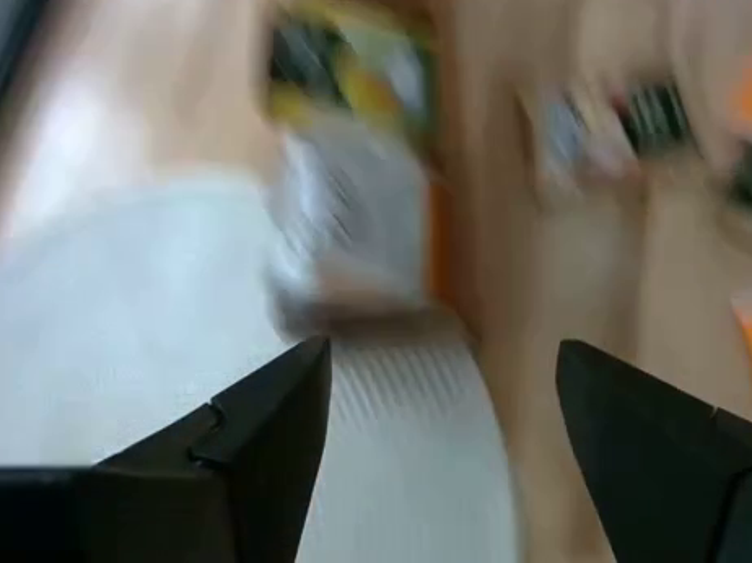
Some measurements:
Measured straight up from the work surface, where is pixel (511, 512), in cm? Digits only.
0.0

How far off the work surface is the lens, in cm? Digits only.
24.5

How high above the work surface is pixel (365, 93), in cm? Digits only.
5.7

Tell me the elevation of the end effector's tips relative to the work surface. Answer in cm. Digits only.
13.5

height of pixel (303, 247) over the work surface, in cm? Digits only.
7.7

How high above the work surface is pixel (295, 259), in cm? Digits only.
7.4

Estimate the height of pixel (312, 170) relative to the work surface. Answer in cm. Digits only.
7.7

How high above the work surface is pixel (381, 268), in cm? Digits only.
6.9

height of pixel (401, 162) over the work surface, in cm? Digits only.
5.6

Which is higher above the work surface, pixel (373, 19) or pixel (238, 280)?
pixel (373, 19)

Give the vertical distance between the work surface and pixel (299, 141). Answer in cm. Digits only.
7.3

